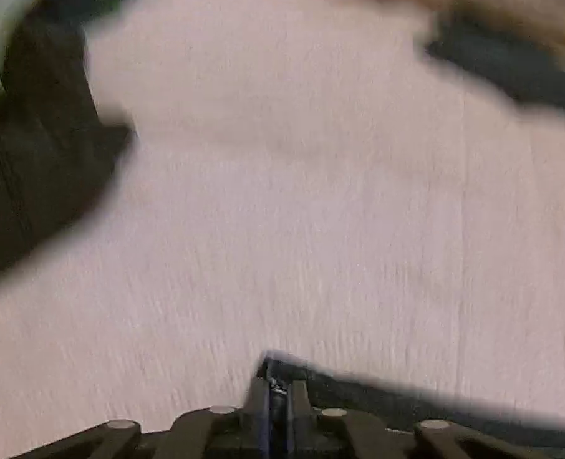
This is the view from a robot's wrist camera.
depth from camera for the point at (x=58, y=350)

8.0 in

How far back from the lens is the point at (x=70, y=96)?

12.7 in

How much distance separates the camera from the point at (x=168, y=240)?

10.2 in

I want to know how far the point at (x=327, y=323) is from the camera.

8.6 in

